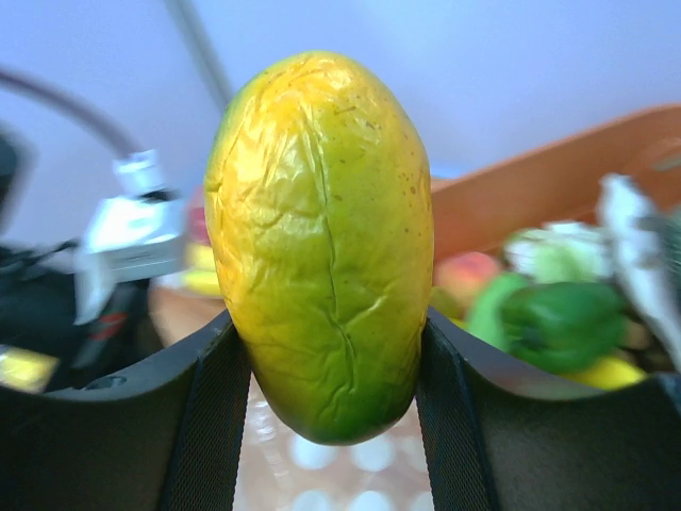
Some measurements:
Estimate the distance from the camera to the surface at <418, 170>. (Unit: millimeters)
98
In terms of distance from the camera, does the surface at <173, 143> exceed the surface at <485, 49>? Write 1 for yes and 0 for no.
1
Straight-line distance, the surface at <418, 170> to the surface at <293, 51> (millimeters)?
689
